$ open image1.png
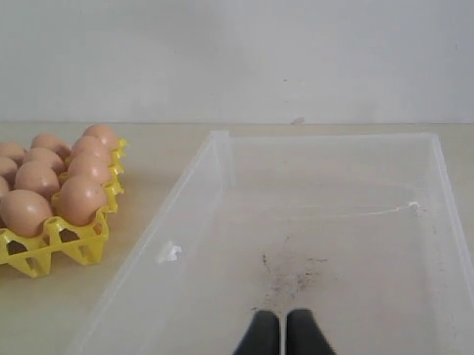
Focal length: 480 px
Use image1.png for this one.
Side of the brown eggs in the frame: left.
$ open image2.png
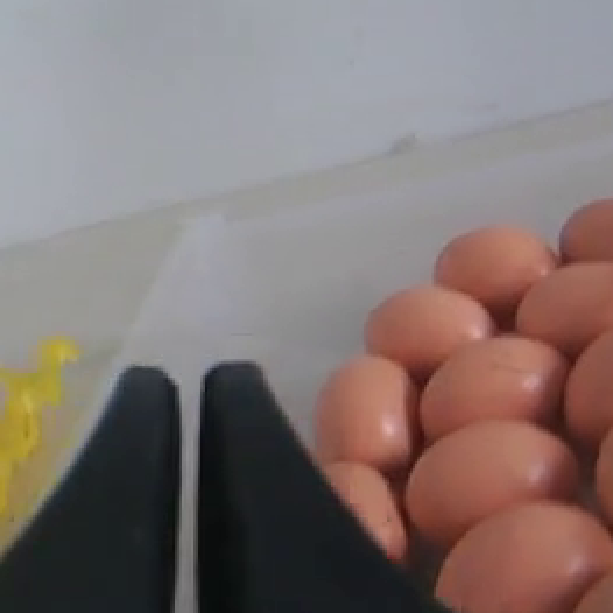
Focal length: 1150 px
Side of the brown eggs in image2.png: right.
